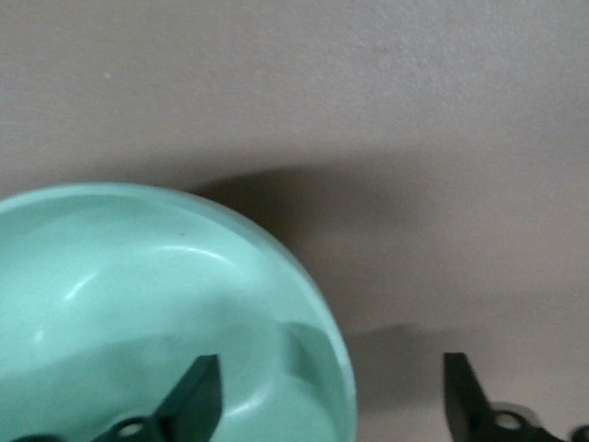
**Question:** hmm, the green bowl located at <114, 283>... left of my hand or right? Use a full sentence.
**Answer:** With respect to the fingers, the green bowl located at <114, 283> is located on the left.

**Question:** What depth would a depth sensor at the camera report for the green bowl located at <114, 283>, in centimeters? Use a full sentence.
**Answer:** The distance from the camera to the green bowl located at <114, 283> comes out to 16.6 cm.

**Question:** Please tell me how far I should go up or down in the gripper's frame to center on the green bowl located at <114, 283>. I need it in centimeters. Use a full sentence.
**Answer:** In the tool frame, the up-or-down offset from the tool line to the green bowl located at <114, 283> is 3.0 cm up.

